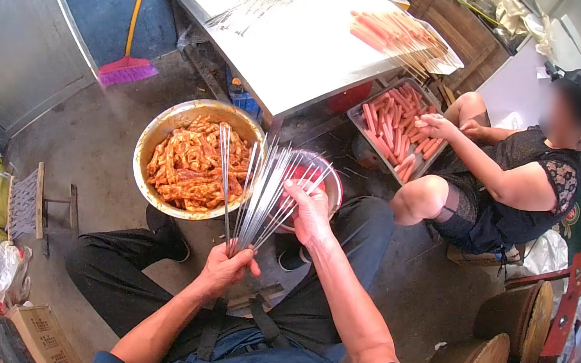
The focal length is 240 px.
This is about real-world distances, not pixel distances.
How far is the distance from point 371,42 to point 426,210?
475mm

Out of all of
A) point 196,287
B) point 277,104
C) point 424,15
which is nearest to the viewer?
point 196,287

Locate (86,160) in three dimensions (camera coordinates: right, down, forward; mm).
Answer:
(-854, -89, 733)

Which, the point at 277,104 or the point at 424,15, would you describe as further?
the point at 424,15

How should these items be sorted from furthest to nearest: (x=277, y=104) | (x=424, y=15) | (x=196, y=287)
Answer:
(x=424, y=15), (x=277, y=104), (x=196, y=287)

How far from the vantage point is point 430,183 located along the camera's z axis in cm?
52.3

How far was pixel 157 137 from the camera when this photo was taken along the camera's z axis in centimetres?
52.6

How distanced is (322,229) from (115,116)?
1.010 meters

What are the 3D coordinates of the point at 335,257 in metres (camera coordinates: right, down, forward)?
(0.077, 0.127, 0.385)

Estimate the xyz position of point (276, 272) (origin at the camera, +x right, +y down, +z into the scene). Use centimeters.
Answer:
(-4.6, 32.0, 80.0)

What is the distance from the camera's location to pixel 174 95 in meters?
0.931

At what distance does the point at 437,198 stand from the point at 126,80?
1.284 meters

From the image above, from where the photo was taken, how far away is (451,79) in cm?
109.6

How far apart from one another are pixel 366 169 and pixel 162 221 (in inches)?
32.63

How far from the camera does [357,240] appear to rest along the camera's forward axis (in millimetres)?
420

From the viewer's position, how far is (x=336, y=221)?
0.482 metres

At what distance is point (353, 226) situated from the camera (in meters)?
0.438

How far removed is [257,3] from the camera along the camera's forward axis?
1.759ft

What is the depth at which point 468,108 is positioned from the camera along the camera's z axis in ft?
2.508

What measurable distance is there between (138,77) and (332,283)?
3.746ft

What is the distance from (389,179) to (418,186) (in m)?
0.473

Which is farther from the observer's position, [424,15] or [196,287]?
[424,15]

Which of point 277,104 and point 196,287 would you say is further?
point 277,104
